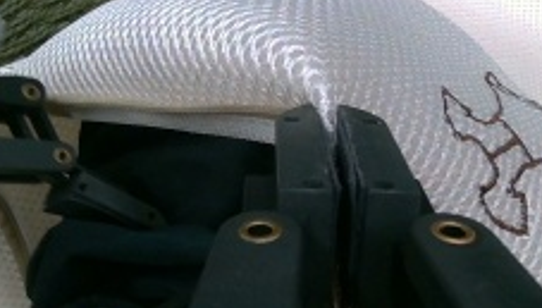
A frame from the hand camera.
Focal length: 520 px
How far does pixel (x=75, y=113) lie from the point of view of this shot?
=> ~173 mm.
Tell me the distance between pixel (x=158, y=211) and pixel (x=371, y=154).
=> ~101 mm.
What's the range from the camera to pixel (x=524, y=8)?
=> ~311 mm.
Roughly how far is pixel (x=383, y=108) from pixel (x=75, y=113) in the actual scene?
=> ~101 mm.
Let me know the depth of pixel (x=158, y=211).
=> ~174 mm.
